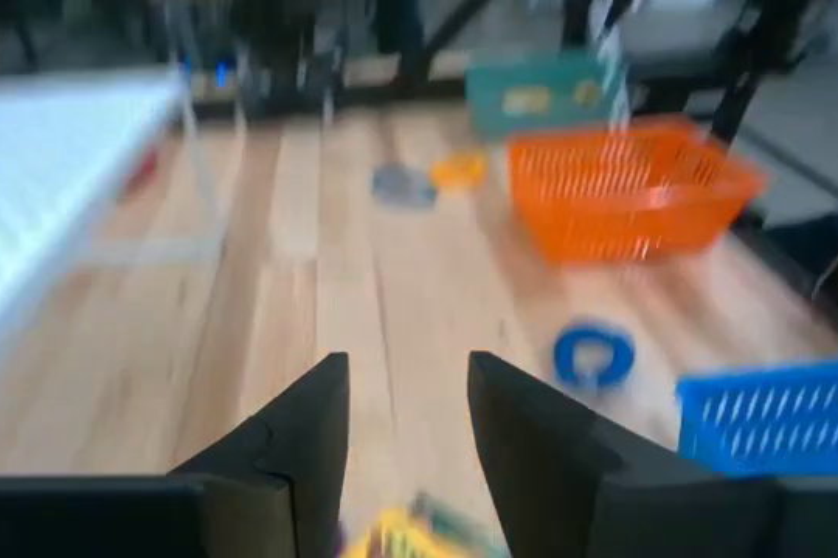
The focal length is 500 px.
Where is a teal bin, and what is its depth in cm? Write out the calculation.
Position in the image: (531, 92)
Endpoints: (468, 100), (622, 86)
Size in pixels = sqrt((622 - 468)^2 + (100 - 86)^2) = 155 px
True size: about 15.9 cm
Depth = focal length * true size / size in pixels = 500 * 15.9 / 155 = 51.3 cm
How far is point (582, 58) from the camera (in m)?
0.560
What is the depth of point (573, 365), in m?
0.298
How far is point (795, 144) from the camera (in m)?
2.253
